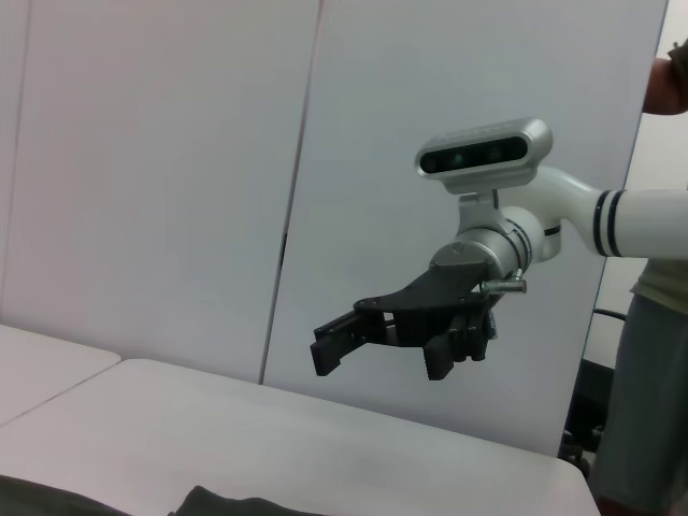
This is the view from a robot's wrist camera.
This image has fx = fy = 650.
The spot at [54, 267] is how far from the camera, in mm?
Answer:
886 mm.
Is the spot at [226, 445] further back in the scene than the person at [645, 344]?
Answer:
No.
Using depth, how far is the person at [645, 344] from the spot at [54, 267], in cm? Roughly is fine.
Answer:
82 cm.
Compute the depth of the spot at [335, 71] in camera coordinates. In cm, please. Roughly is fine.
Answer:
79 cm.
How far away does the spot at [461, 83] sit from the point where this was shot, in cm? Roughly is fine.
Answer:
77 cm.
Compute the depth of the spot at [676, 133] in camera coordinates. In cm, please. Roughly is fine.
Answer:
182 cm.
